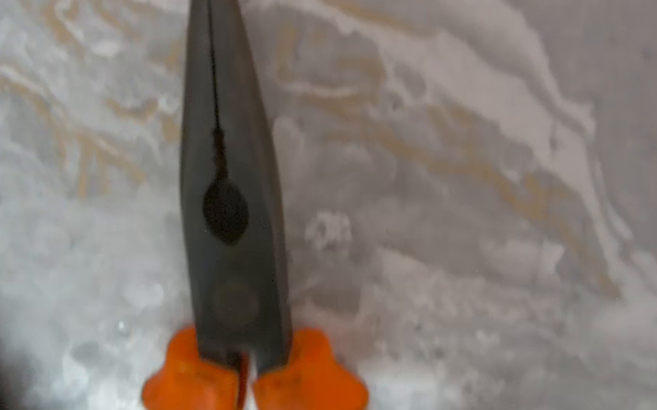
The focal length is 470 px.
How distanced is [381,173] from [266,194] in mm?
23

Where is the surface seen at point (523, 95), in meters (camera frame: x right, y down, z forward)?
(0.033, -0.017, 0.085)

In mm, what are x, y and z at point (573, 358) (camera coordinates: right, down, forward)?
(48, 29, 96)

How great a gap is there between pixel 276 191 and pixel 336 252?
0.059 feet

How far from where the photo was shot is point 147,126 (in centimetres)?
8.9

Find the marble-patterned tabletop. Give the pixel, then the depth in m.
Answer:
(623,91), 0.084 m

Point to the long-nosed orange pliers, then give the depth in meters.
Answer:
[232, 177], 0.077 meters

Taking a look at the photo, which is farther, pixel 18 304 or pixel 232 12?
pixel 18 304

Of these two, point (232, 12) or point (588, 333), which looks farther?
point (588, 333)

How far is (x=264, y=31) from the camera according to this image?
0.277 ft

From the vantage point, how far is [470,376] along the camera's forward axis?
98 mm

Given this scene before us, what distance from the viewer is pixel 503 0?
82mm

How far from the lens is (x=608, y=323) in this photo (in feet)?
0.31

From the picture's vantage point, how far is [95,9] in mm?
85

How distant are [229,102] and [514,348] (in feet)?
0.23

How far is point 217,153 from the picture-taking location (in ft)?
0.25

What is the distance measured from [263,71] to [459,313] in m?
0.06

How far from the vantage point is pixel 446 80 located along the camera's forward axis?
8.5 cm
